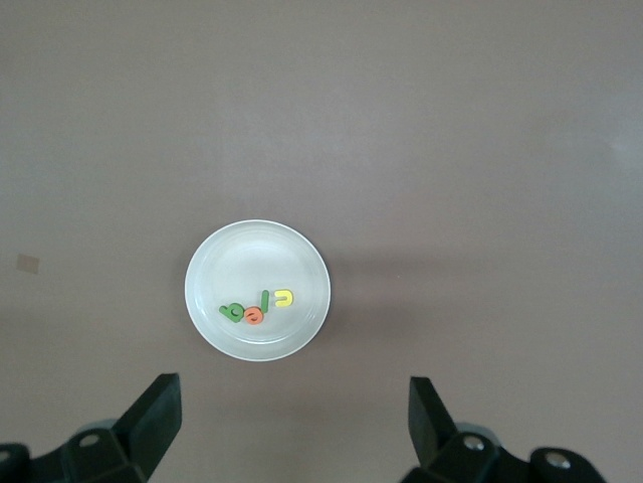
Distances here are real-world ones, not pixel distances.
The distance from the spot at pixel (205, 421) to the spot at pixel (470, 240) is 471 millimeters.
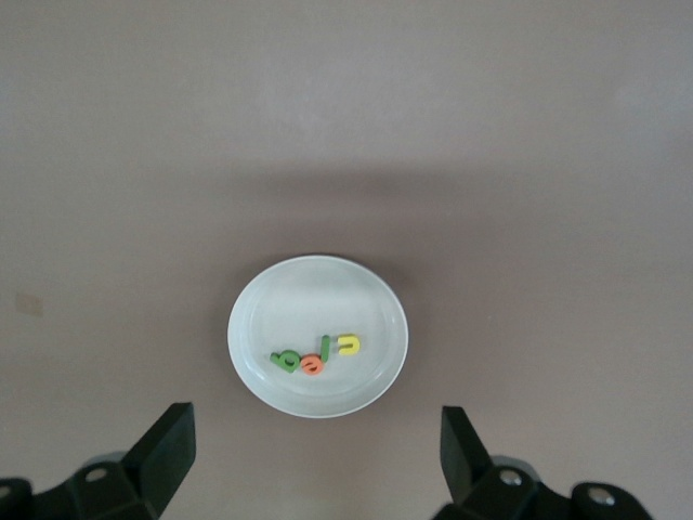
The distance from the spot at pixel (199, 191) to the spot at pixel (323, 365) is 240 millimeters.
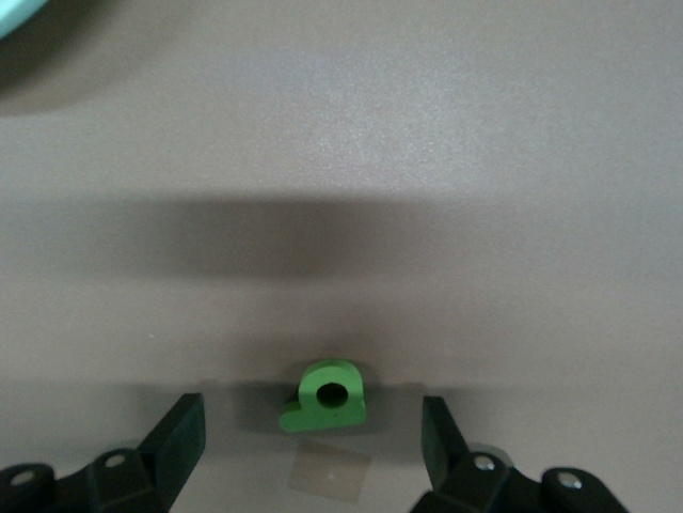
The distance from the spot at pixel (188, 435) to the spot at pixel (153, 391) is 34 millimeters.
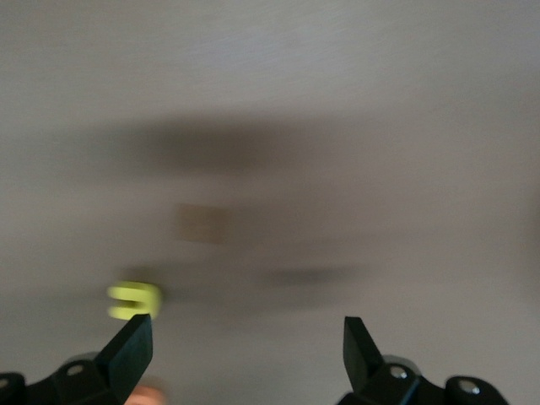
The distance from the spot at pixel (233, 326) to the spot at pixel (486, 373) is 190 millimeters.
